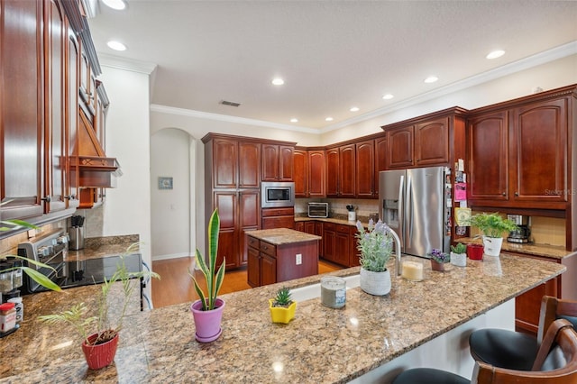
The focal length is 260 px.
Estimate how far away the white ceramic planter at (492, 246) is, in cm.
212.1
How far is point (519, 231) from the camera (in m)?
2.96
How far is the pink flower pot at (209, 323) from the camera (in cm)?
93.8
